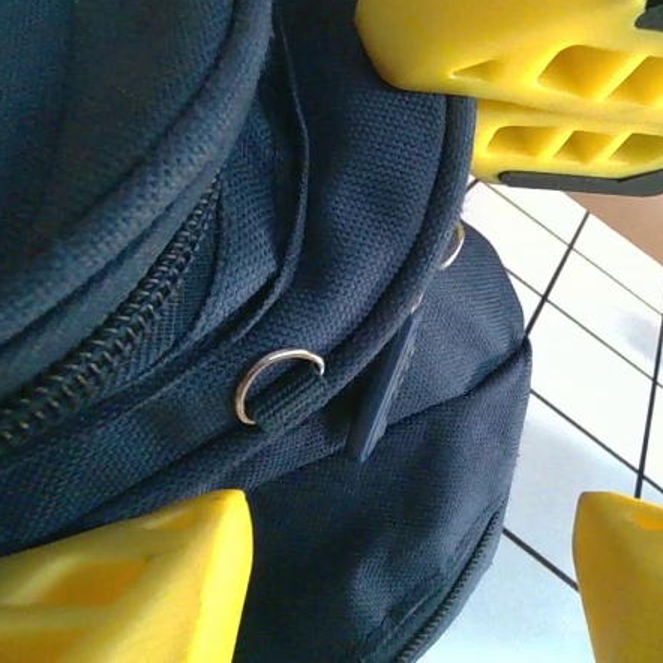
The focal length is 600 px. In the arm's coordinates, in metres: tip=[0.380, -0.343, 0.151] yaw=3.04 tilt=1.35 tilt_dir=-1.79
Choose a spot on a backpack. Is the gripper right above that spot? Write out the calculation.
Backpack: at (191, 216)
Going straight down, the gripper lands at: (360, 573)
Gap right in the image ≈ -0.046 m
Gap up in the image ≈ 0.014 m
Image right, in the arm's axes = (cos(yaw), sin(yaw)) = (cos(3.04), sin(3.04)) = (-0.995, 0.101)
Image up, in the arm's axes = (-sin(yaw), cos(yaw)) = (-0.101, -0.995)
Move = gap right × image right + gap up × image up = -0.046 × (-0.995, 0.101) + 0.014 × (-0.101, -0.995) = (0.044, -0.019) m
Target = tip + move = (0.380, -0.343) + (0.044, -0.019) = (0.424, -0.362) m
Distance to move = √(0.044² + (-0.019)²) = 0.048 m
Lined up (within 0.02 m)? 0.048 ≥ 0.02, so no
